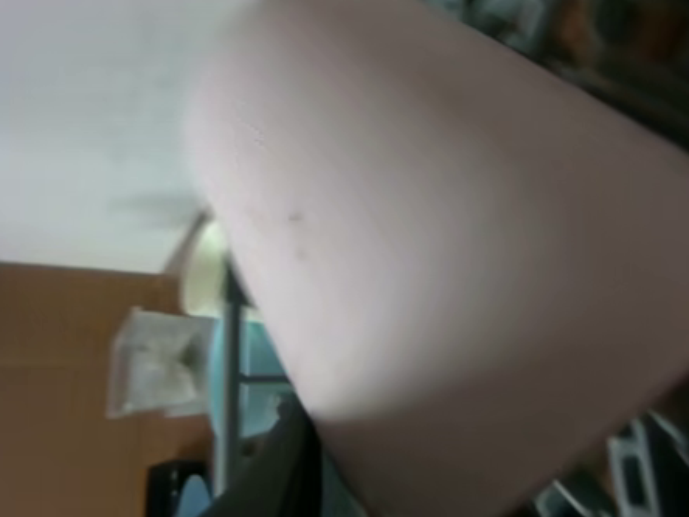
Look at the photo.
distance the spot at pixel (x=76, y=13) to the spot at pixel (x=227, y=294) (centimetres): 33.7
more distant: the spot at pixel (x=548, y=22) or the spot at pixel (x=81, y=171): spot at pixel (x=81, y=171)
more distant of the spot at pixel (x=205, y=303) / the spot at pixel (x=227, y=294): spot at pixel (x=205, y=303)
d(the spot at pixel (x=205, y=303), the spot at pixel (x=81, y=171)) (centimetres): 45.7
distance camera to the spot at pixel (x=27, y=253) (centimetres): 109.9
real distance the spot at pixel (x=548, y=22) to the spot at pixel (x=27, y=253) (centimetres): 118.5
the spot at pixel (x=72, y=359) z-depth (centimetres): 114.9
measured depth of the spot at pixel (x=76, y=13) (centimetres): 43.7
